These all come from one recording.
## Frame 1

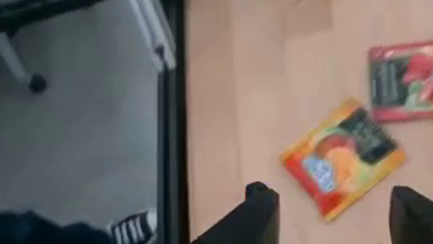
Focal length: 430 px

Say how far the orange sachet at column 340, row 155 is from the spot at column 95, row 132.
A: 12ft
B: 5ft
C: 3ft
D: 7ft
B
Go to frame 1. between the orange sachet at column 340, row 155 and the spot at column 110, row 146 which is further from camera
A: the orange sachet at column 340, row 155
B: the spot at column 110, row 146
B
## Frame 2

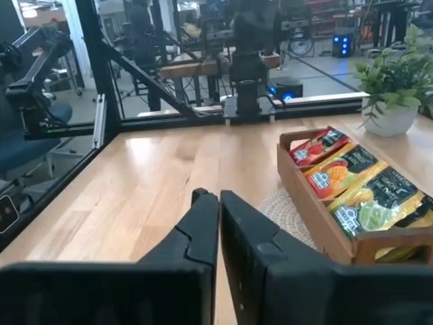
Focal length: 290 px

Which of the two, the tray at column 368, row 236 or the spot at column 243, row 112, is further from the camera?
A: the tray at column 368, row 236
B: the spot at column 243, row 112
B
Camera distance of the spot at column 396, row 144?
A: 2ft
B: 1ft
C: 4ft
A
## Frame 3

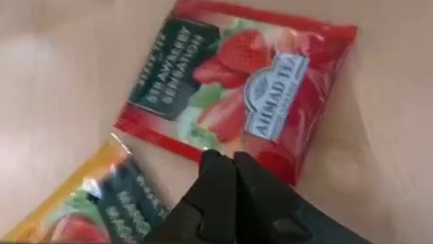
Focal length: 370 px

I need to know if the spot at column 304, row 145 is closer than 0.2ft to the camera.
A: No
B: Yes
A
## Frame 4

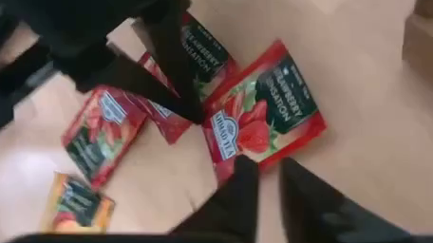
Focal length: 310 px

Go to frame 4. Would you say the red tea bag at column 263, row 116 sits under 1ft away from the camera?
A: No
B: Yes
B
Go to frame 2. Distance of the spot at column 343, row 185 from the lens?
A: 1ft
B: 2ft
A
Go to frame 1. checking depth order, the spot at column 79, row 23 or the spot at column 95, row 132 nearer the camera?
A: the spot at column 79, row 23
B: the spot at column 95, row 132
B
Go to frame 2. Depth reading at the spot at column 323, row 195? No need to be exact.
1ft
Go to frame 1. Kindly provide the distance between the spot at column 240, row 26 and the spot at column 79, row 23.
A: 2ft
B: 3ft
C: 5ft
C
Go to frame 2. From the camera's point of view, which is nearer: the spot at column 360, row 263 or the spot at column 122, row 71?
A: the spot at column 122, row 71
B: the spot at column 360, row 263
B
